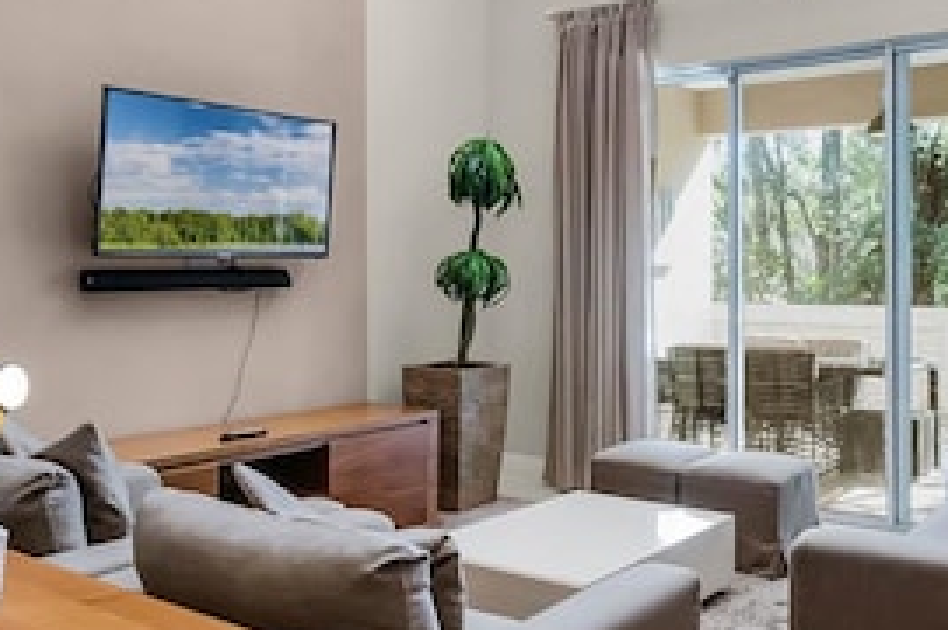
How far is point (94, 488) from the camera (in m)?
2.83
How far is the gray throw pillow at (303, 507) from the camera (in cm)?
205.1
